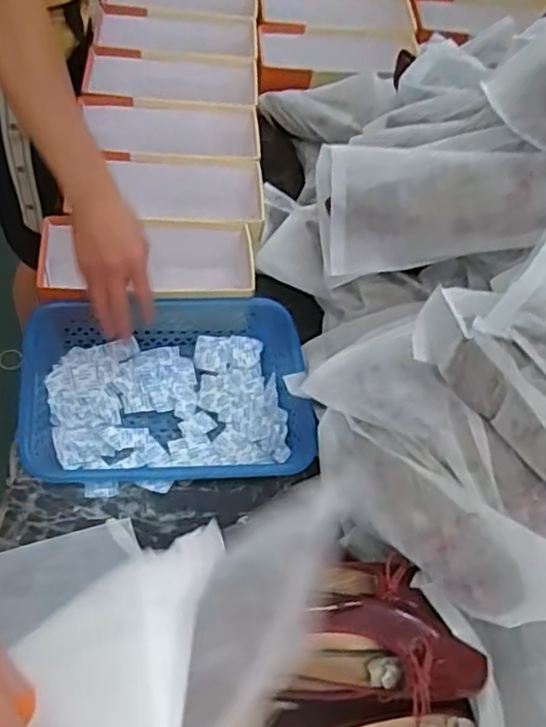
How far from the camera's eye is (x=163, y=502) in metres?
0.743

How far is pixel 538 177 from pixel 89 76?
721 millimetres

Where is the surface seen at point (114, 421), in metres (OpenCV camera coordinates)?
(-0.202, 0.074, 0.780)

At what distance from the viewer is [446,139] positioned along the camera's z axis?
0.752 metres

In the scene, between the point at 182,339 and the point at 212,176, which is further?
the point at 212,176

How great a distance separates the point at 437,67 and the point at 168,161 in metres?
0.391

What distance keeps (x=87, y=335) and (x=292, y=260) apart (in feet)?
0.972

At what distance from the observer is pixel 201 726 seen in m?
0.335

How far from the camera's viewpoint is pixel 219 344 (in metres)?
0.854

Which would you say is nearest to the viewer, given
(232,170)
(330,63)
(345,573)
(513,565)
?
(513,565)

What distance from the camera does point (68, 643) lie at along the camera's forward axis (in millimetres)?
331

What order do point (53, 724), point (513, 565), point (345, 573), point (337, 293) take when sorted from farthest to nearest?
point (337, 293) > point (345, 573) > point (513, 565) > point (53, 724)

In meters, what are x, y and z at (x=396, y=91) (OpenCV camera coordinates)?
(0.168, -0.392, 0.982)

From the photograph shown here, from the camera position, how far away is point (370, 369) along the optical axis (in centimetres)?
69.4

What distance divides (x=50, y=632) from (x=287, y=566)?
0.511 feet

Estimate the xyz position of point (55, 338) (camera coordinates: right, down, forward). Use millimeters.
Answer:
(-285, -33, 796)

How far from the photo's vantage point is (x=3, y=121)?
3.363ft

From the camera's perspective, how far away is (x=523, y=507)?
0.605 m

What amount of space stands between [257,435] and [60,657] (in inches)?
19.18

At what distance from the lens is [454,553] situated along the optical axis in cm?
58.0

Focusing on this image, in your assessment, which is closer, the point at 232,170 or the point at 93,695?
the point at 93,695

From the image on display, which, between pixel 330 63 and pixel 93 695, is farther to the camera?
pixel 330 63

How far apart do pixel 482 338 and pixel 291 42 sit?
767 millimetres
